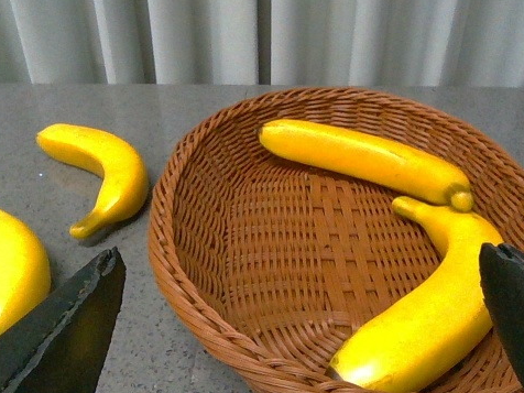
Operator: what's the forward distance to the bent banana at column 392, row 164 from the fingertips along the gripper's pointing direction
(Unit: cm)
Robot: 23.4 centimetres in the pointing direction.
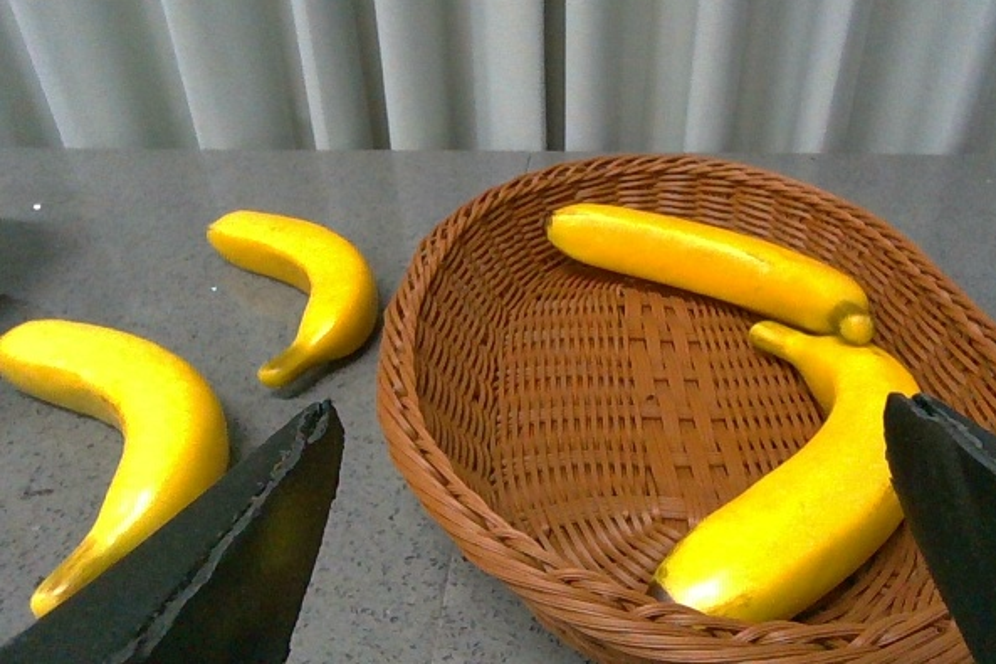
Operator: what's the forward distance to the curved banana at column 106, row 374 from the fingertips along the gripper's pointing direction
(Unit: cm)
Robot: 16.5 centimetres in the pointing direction.
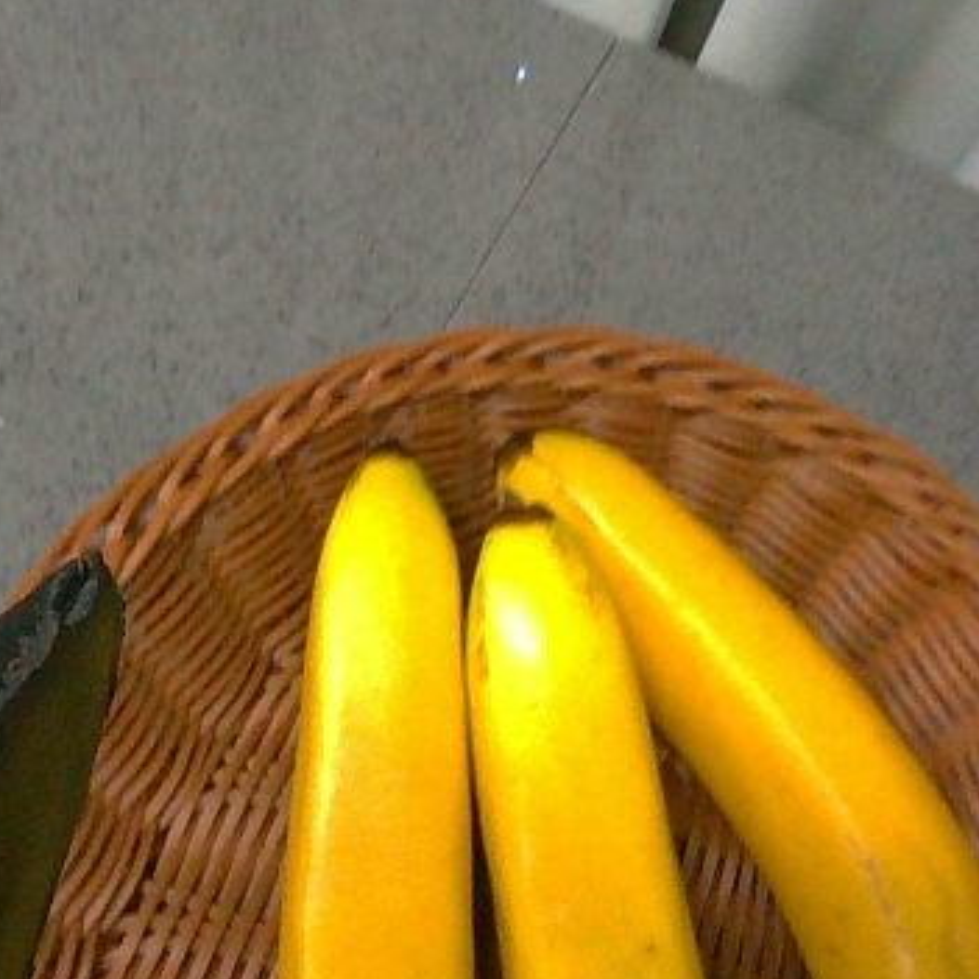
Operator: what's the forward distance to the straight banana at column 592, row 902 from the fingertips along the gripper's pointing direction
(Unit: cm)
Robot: 4.3 centimetres in the pointing direction.
